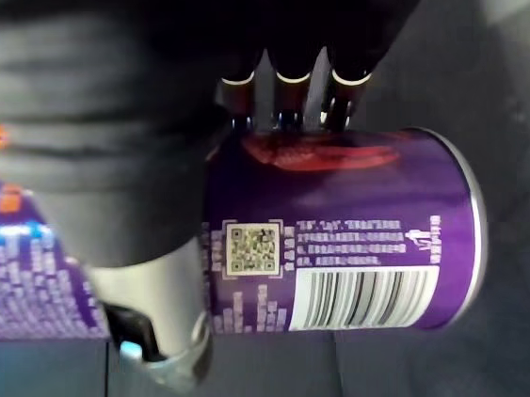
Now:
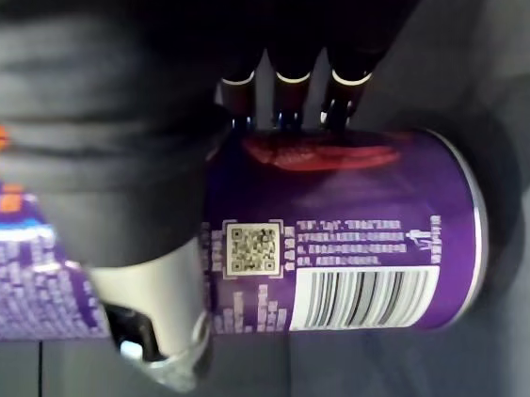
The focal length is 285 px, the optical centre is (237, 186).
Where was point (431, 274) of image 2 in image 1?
moved
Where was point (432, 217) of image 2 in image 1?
moved
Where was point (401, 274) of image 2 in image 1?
moved
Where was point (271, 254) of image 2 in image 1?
moved
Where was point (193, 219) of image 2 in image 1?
on the gripper
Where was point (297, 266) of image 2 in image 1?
moved
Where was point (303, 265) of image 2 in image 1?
moved
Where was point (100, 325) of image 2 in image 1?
on the gripper
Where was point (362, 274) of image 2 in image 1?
moved
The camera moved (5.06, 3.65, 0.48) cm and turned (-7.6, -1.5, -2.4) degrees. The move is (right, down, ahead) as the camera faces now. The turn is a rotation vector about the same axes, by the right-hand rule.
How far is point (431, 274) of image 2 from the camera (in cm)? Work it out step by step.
Match in image 1: it moved, so can't triangulate
Estimated depth ≈ 9.1 cm
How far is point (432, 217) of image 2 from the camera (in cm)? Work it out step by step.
Match in image 1: it moved, so can't triangulate
Estimated depth ≈ 9.1 cm
